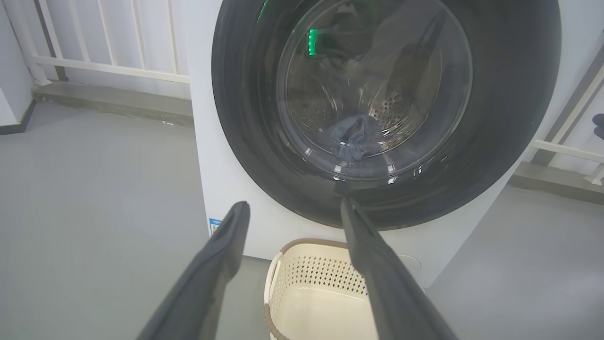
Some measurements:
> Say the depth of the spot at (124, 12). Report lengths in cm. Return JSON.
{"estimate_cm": 105.4}
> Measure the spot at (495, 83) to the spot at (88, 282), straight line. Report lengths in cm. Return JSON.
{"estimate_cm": 87.0}
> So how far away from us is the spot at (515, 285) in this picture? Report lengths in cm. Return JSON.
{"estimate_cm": 67.5}
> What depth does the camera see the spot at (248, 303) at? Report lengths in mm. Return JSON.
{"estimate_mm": 528}
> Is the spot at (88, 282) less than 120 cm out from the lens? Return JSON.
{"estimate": true}
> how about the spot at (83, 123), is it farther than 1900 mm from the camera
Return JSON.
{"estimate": false}
